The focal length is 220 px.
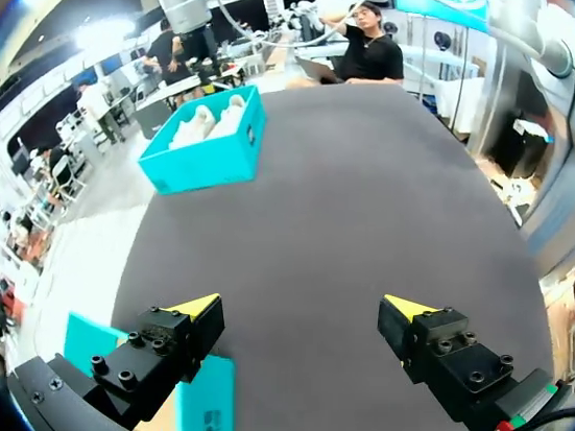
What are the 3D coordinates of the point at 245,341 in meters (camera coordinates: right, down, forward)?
(-0.070, 0.202, 0.309)

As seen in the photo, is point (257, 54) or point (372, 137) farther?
point (257, 54)

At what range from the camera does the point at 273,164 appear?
57.2 cm

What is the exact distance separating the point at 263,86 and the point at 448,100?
1881 millimetres

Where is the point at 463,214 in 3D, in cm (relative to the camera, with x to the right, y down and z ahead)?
(38.6, -0.2, 37.2)

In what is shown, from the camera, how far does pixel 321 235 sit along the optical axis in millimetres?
412

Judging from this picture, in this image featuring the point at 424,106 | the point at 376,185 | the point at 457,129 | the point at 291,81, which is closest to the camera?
the point at 376,185

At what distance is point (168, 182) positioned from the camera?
0.539m

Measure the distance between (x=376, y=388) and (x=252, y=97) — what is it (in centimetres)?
74.7

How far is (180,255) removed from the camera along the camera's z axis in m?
0.438

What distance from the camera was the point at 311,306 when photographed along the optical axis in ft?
1.087

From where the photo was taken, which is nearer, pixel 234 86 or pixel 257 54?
pixel 234 86

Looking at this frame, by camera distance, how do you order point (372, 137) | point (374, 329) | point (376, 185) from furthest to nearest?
point (372, 137) > point (376, 185) > point (374, 329)

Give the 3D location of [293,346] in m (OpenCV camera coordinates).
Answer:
(0.007, 0.200, 0.294)

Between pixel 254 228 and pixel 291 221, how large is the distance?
0.078m

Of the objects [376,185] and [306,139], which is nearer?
[376,185]

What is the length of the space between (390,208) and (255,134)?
0.418 m

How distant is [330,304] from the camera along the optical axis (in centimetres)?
32.8

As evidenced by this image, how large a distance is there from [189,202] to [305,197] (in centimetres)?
30.1

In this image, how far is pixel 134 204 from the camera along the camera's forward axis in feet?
6.339

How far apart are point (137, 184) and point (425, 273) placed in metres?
2.786

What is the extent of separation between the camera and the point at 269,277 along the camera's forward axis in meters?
0.376

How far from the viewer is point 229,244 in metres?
0.434
